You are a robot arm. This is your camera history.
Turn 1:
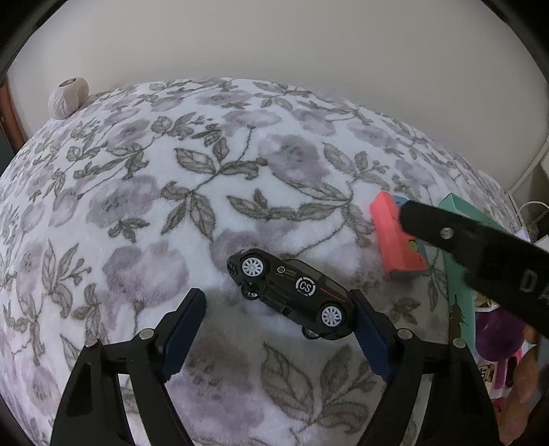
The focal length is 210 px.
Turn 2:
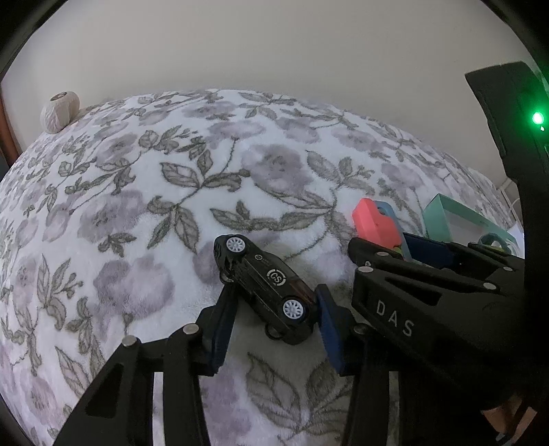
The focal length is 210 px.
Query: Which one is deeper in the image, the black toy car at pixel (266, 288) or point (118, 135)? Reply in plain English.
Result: It's point (118, 135).
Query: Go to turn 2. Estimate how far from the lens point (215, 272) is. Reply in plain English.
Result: Maybe 13.2 cm.
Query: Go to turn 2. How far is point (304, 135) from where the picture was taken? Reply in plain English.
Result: It's about 23.2 cm away.
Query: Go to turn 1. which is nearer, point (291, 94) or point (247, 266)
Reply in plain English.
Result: Point (247, 266) is in front.
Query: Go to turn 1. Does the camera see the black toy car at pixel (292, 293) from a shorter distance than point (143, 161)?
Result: Yes
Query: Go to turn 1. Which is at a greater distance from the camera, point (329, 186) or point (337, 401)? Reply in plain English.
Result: That would be point (329, 186).
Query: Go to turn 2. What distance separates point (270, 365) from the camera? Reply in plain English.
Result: The camera is 10.5 cm from point (270, 365).
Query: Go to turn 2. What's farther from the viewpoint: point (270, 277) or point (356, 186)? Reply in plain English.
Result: Point (356, 186), it's more distant.
